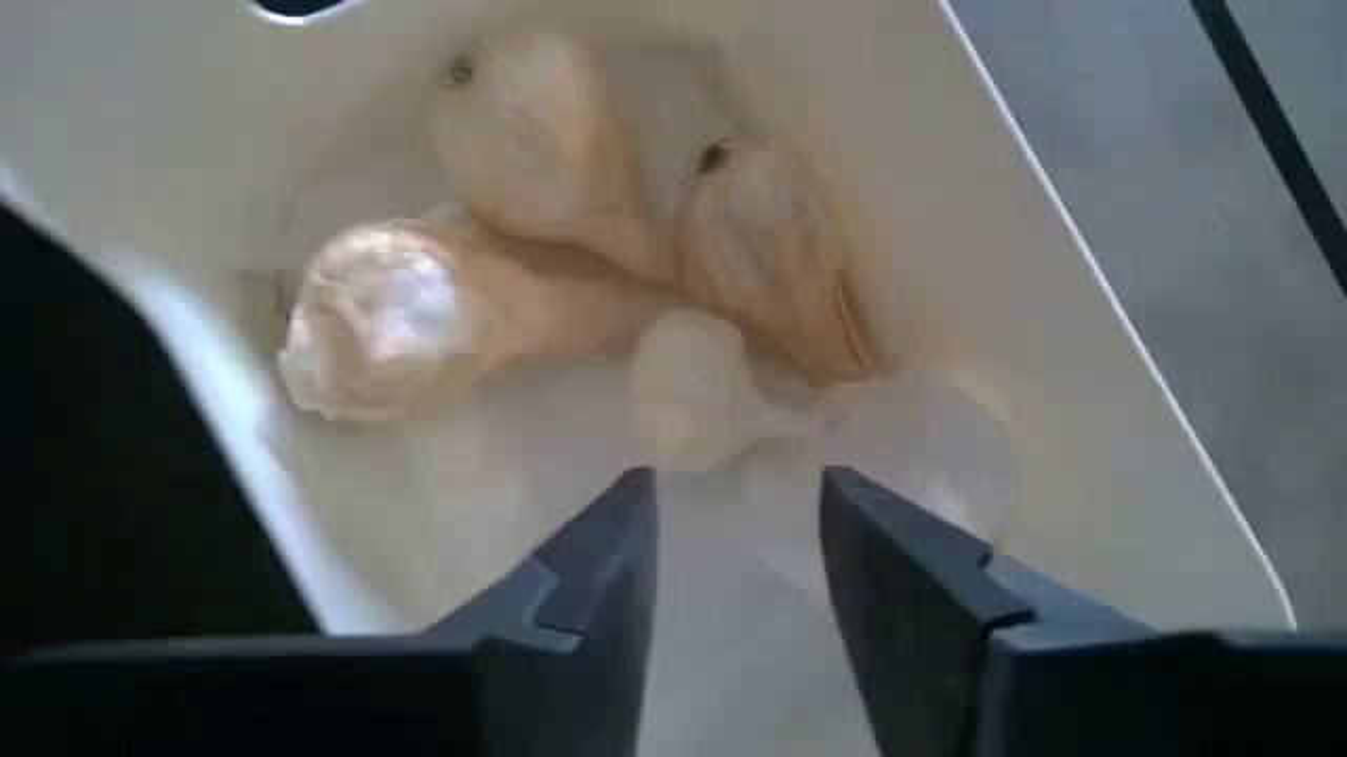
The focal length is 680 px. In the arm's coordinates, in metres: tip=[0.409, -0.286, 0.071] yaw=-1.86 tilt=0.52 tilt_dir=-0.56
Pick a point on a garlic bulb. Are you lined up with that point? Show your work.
Garlic bulb: pixel (706, 390)
Going straight down, the gripper lands at: (697, 488)
Error right in the image ≈ -0.001 m
Error up in the image ≈ 0.022 m
Image right, in the arm's axes = (cos(yaw), sin(yaw)) = (cos(-1.86), sin(-1.86)) = (-0.285, -0.958)
Image up, in the arm's axes = (-sin(yaw), cos(yaw)) = (0.958, -0.285)
Move = error right * image right + error up * image up = -0.001 * (-0.285, -0.958) + 0.022 * (0.958, -0.285) = (0.021, -0.005) m
Target = tip + move = (0.409, -0.286) + (0.021, -0.005) = (0.430, -0.291) m
Length of the move = sqrt(0.021^2 + (-0.005)^2) = 0.022 m
Lined up (within 0.02 m)? 0.022 >= 0.02, so no
